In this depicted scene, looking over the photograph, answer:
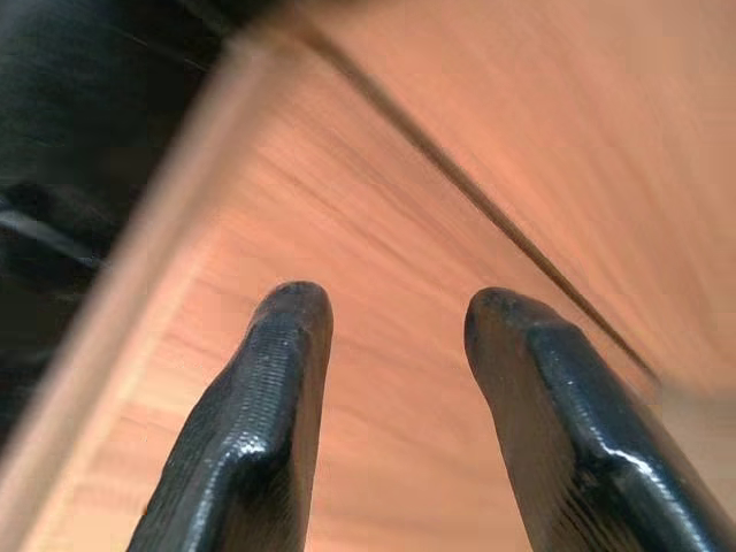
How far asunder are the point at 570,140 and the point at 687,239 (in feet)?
0.395

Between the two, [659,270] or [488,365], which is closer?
[488,365]

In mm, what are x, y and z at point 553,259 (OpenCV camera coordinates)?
(170, -17, 425)

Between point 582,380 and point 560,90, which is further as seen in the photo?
point 560,90

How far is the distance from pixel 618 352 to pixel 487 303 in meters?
0.577

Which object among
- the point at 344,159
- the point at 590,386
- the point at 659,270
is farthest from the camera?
the point at 659,270

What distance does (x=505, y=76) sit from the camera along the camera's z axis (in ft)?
0.756

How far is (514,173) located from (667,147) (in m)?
0.098

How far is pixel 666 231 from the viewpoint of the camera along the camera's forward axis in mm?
307

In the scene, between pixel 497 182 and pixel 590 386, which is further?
pixel 497 182

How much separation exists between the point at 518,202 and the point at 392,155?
0.105 metres

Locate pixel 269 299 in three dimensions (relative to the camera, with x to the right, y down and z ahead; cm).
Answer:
(-1.8, 0.4, 8.5)

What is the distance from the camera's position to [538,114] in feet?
0.816

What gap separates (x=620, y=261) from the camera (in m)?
0.377

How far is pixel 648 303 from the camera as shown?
437mm

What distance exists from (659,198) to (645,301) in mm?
197

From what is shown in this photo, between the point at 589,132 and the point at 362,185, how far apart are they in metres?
0.144

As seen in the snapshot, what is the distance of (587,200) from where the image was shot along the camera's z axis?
1.023 ft

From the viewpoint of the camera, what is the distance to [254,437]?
0.182 ft

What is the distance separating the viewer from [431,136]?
12.19 inches

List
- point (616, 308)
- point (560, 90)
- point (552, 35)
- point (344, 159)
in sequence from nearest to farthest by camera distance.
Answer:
point (552, 35), point (560, 90), point (344, 159), point (616, 308)

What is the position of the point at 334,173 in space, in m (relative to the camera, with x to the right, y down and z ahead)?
(-0.023, -0.068, 0.302)

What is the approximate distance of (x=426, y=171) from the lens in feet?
1.137
